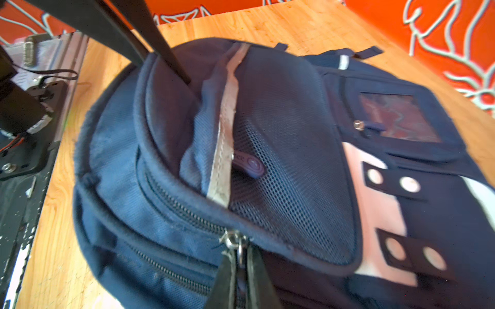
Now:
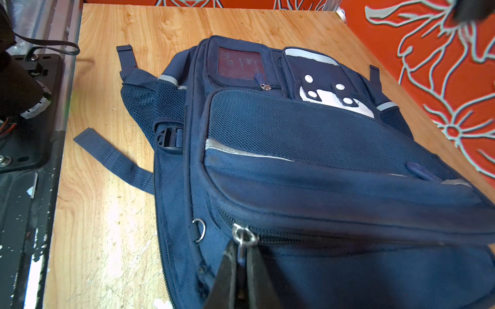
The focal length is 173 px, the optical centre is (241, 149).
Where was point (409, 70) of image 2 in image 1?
[421, 36]
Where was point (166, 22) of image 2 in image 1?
hidden
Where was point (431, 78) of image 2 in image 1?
[448, 39]
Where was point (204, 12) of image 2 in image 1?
[190, 23]
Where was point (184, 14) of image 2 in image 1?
[172, 29]
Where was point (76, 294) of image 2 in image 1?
[47, 278]
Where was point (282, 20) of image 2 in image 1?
[269, 14]
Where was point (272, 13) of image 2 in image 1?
[258, 9]
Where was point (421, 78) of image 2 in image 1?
[436, 41]
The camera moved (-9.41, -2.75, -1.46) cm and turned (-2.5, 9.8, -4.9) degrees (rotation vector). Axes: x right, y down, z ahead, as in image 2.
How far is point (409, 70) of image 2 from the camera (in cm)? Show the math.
Match in image 1: (421, 36)
Lens distortion: small, but non-square pixels can throw off triangulation
Depth ≈ 45.5 cm
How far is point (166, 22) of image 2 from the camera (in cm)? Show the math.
Match in image 1: hidden, so can't triangulate
Depth ≈ 40.9 cm
